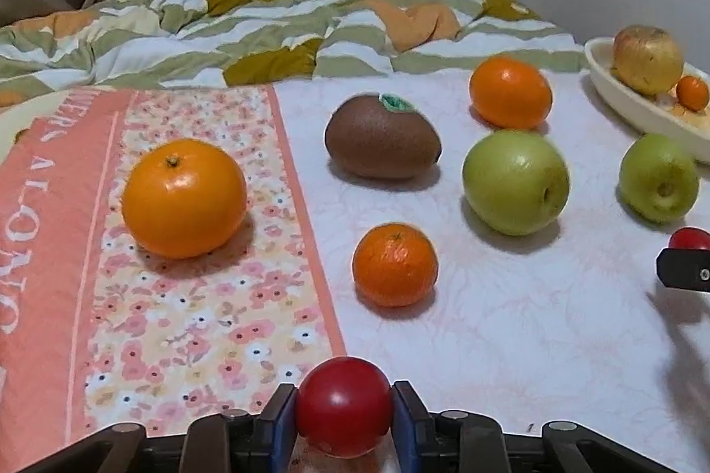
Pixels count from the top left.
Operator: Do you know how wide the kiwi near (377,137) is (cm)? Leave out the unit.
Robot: 6.1
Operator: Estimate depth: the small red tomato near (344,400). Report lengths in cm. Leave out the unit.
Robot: 13.8
